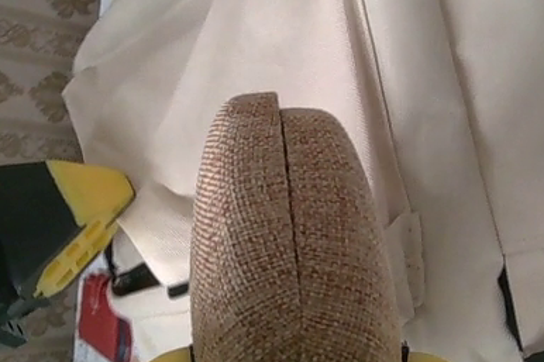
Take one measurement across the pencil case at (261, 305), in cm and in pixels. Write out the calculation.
Actual size ≈ 3.0 cm
Edge pixels: (190, 308), (394, 300)
Apparent size = √((394 - 190)² + (308 - 300)²) = 204 px
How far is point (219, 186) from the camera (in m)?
0.082
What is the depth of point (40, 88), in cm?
71.7
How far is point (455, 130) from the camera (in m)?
0.203
